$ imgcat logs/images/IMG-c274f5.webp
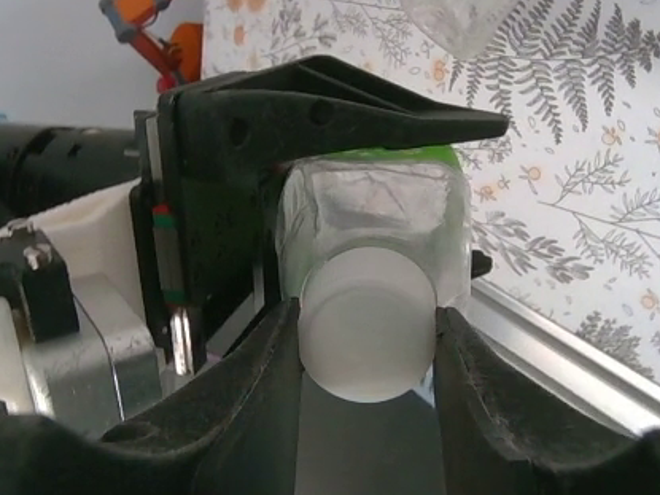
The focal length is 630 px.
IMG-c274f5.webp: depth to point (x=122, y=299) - 0.14 m
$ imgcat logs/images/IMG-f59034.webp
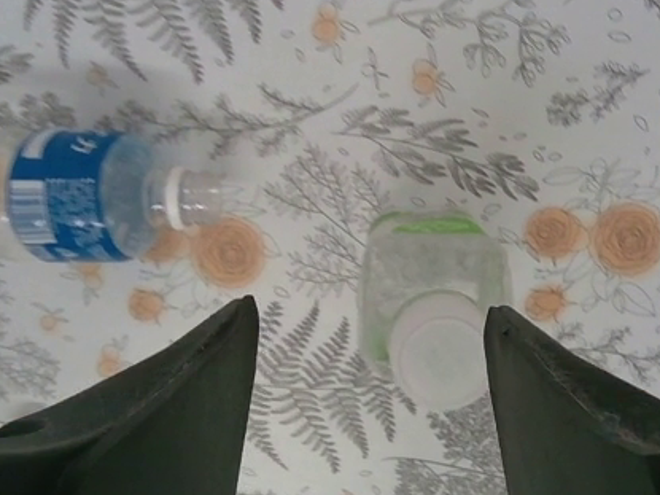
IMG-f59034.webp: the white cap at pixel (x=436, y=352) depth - 0.18 m
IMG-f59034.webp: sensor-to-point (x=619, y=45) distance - 0.31 m
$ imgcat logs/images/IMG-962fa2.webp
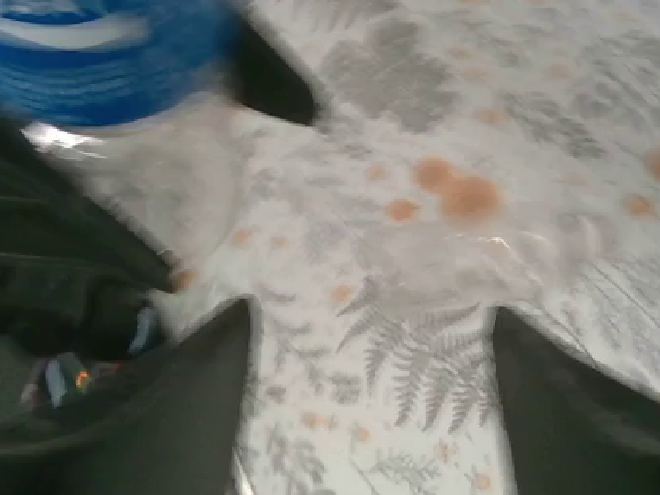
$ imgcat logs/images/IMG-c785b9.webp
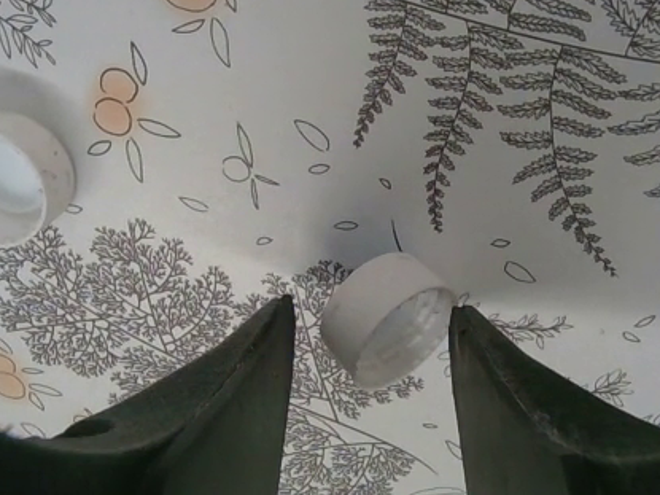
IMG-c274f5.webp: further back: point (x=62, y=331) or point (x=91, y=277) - point (x=91, y=277)
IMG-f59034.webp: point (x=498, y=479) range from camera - 0.35 m
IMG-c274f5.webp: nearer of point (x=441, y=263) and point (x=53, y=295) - point (x=53, y=295)
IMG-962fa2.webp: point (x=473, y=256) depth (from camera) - 0.45 m
